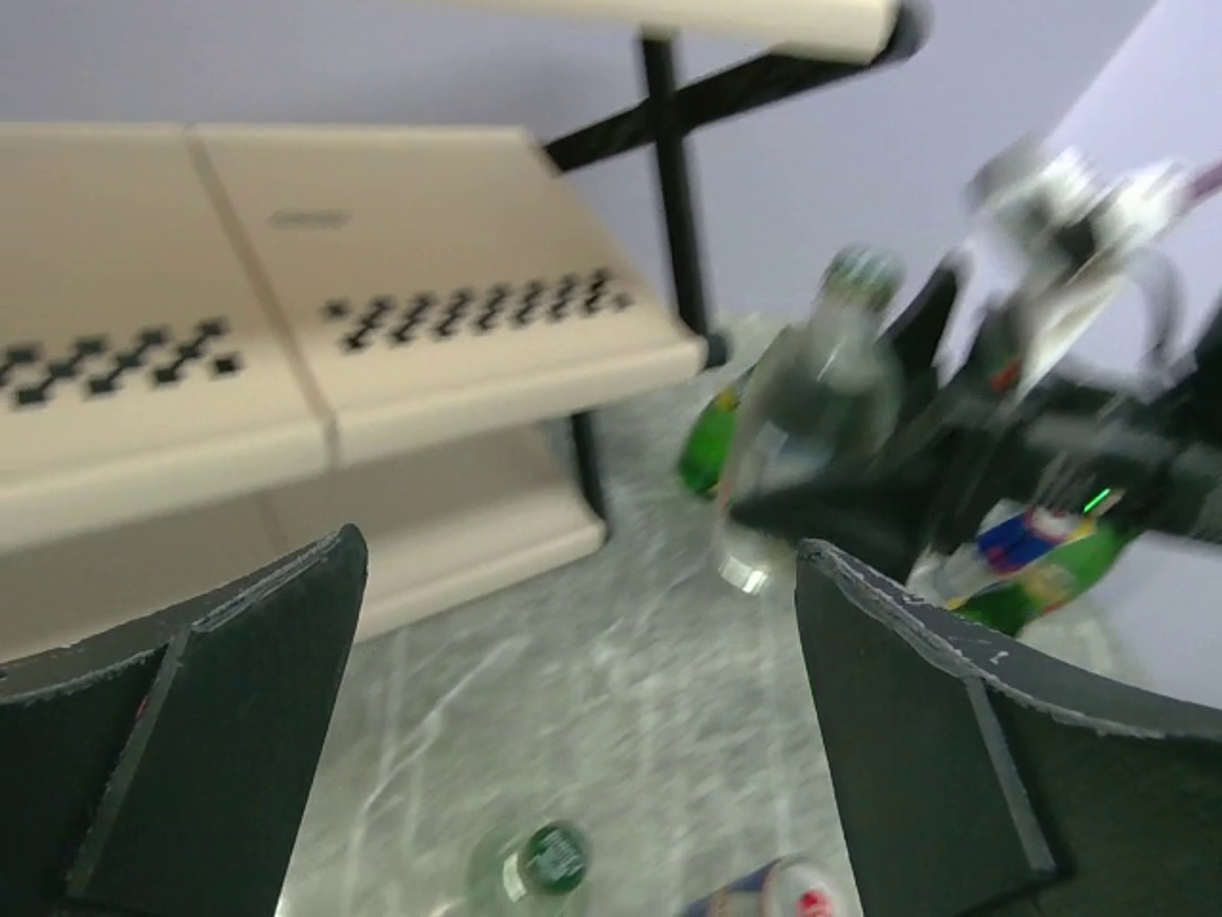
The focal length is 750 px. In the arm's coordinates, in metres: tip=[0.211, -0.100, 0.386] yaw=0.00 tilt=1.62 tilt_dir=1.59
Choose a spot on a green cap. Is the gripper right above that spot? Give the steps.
Green cap: at (554, 854)
Spot straight below the gripper: (442, 800)
Gap right in the image ≈ 0.057 m
Gap up in the image ≈ 0.003 m
Image right, in the arm's axes = (cos(yaw), sin(yaw)) = (cos(0.00), sin(0.00)) = (1.000, 0.000)
Image up, in the arm's axes = (-sin(yaw), cos(yaw)) = (0.000, 1.000)
Move = gap right × image right + gap up × image up = 0.057 × (1.000, 0.000) + 0.003 × (0.000, 1.000) = (0.057, 0.003) m
New position = tip + move = (0.211, -0.100) + (0.057, 0.003) = (0.268, -0.097) m
Distance to move = √(0.057² + 0.003²) = 0.057 m
Lined up (within 0.02 m)? 0.057 ≥ 0.02, so no
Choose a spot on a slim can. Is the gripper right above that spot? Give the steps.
Slim can: at (787, 887)
Spot straight below the gripper: (442, 800)
Gap right in the image ≈ 0.187 m
Gap up in the image ≈ 0.009 m, ignoring height (the point only appears below the landing spot because of the viewpoint)
Image right, in the arm's axes = (cos(yaw), sin(yaw)) = (cos(0.00), sin(0.00)) = (1.000, 0.000)
Image up, in the arm's axes = (-sin(yaw), cos(yaw)) = (0.000, 1.000)
Move = gap right × image right + gap up × image up = 0.187 × (1.000, 0.000) + 0.009 × (0.000, 1.000) = (0.187, 0.009) m
New position = tip + move = (0.211, -0.100) + (0.187, 0.009) = (0.398, -0.091) m
Distance to move = √(0.187² + 0.009²) = 0.187 m
Lined up (within 0.02 m)? 0.187 ≥ 0.02, so no
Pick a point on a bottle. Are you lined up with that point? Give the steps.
Bottle: at (825, 390)
Spot straight below the gripper: (442, 800)
Gap right in the image ≈ 0.111 m
Gap up in the image ≈ 0.137 m
Image right, in the arm's axes = (cos(yaw), sin(yaw)) = (cos(0.00), sin(0.00)) = (1.000, 0.000)
Image up, in the arm's axes = (-sin(yaw), cos(yaw)) = (0.000, 1.000)
Move = gap right × image right + gap up × image up = 0.111 × (1.000, 0.000) + 0.137 × (0.000, 1.000) = (0.111, 0.137) m
New position = tip + move = (0.211, -0.100) + (0.111, 0.137) = (0.322, 0.037) m
Distance to move = √(0.111² + 0.137²) = 0.176 m
Lined up (within 0.02 m)? 0.176 ≥ 0.02, so no
